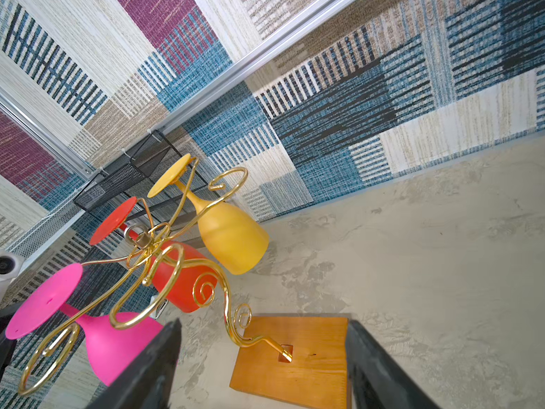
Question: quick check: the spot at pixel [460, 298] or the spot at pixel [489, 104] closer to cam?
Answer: The spot at pixel [460, 298]

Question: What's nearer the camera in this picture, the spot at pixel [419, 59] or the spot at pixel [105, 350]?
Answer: The spot at pixel [105, 350]

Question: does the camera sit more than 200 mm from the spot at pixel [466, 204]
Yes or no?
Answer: Yes

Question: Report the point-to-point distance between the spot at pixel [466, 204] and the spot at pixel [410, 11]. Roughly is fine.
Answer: ~328 mm

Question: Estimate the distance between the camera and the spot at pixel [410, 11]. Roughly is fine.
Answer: ~406 mm

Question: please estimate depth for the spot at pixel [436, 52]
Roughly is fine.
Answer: ~435 mm

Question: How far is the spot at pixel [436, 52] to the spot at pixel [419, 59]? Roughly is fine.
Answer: ~27 mm

